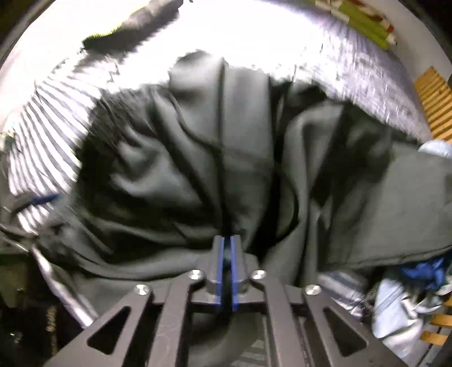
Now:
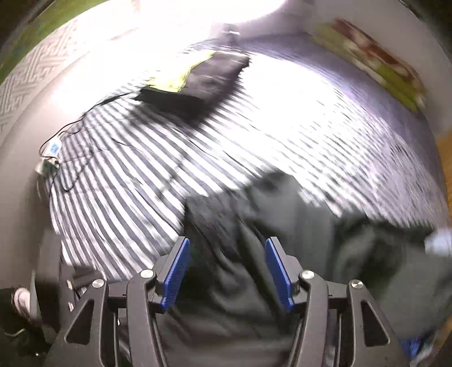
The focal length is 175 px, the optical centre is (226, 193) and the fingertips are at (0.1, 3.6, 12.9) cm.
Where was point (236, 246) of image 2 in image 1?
[148, 120]
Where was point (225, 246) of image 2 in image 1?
[135, 122]
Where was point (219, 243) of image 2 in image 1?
[127, 120]
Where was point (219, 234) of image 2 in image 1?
[128, 111]
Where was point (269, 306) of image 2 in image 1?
[196, 191]
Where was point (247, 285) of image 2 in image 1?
[158, 158]
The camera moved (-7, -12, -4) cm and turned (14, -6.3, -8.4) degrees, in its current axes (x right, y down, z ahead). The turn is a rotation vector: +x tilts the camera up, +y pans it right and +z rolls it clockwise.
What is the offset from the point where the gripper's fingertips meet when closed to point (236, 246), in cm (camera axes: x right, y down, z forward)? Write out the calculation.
Match in image 1: (148, 120)
Lens distortion: too large to triangulate
Estimated depth ≈ 23.1 cm
Right of the camera ≈ 1.3 cm
Down from the camera ≈ 7.2 cm
From the fingertips = (right, down, depth) − fingertips = (1.3, 7.2, 23.1) − (0.1, 3.6, 12.9) = (1.2, 3.6, 10.2) cm
Would closing now pinch that exact spot? no
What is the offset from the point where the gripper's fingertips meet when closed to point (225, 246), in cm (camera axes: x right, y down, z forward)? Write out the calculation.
Match in image 1: (135, 122)
Lens distortion: too large to triangulate
Estimated depth ≈ 23.3 cm
Right of the camera ≈ -0.2 cm
Down from the camera ≈ 7.3 cm
From the fingertips = (right, down, depth) − fingertips = (-0.2, 7.3, 23.3) − (0.1, 3.6, 12.9) = (-0.3, 3.7, 10.4) cm
Would closing now pinch that exact spot? no
